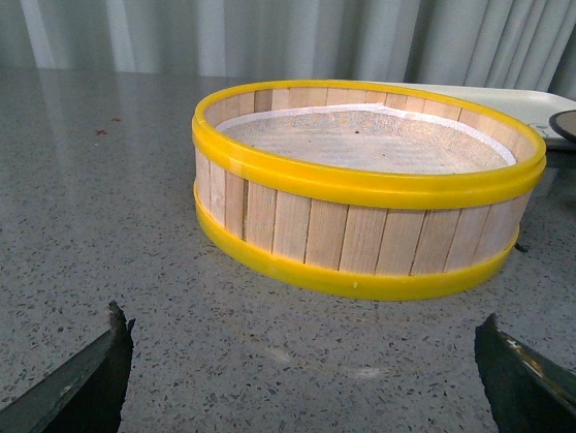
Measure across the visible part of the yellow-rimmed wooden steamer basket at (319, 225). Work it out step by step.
True span ≈ 18.3 cm
Edge pixels: (196, 169), (523, 210)
Apparent span = sqrt((523 - 196)^2 + (210 - 169)^2) = 330 px
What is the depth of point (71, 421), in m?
0.073
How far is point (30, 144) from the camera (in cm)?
39.2
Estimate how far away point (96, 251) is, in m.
0.240
